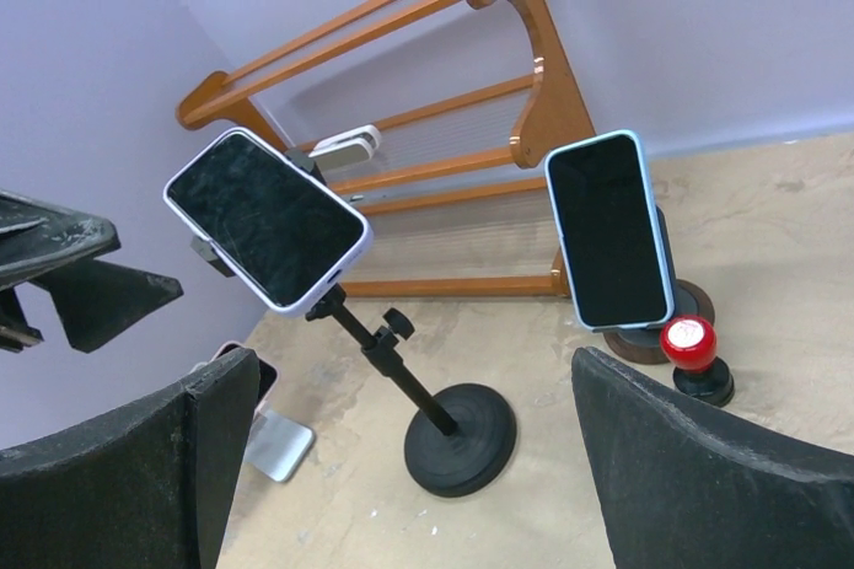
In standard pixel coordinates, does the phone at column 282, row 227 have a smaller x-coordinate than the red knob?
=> Yes.
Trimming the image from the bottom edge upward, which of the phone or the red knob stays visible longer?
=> The phone.
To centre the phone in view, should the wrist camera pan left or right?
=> Left.
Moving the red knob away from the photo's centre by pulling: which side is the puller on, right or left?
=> Right.
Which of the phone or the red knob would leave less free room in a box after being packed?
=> The phone.
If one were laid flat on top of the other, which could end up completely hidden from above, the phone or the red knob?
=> The red knob.
